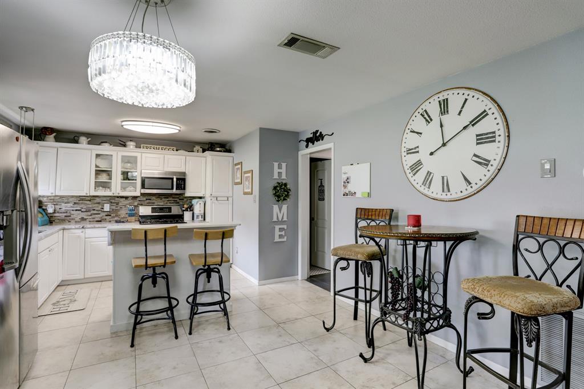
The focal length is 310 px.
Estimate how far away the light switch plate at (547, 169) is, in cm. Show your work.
Endpoints: (547, 158), (547, 177)
True span ≈ 13.2 cm
Span in pixels = 177 - 158 = 19 px
Distance = focal length * true span / span in pixels = 310 * 13.2 / 19 = 215.4 cm
